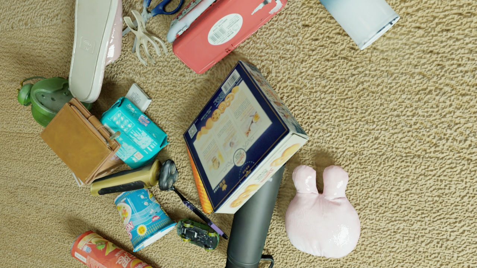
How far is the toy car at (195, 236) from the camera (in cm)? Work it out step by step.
Opposite edges: (176, 225), (218, 242)
Physical size across the view ~ 8.9 cm
Size in the image = sqrt((218 - 176)**2 + (242 - 225)**2) = 45 px
Focal length ~ 340 px
Distance = focal length * physical size / size in the image = 340 * 8.9 / 45 = 67.2 cm
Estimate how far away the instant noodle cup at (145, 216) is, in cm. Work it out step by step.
Opposite edges: (124, 191), (151, 243)
Physical size across the view ~ 12.0 cm
Size in the image = sqrt((151 - 124)**2 + (243 - 191)**2) = 59 px
Distance = focal length * physical size / size in the image = 340 * 12.0 / 59 = 69.2 cm
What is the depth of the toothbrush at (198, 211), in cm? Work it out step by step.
Opposite edges: (171, 188), (227, 239)
Physical size across the view ~ 14.6 cm
Size in the image = sqrt((227 - 171)**2 + (239 - 188)**2) = 76 px
Distance = focal length * physical size / size in the image = 340 * 14.6 / 76 = 65.3 cm
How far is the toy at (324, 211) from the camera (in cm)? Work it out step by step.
Opposite edges: (330, 165), (330, 257)
Physical size across the view ~ 15.1 cm
Size in the image = 257 - 165 = 92 px
Distance = focal length * physical size / size in the image = 340 * 15.1 / 92 = 55.8 cm
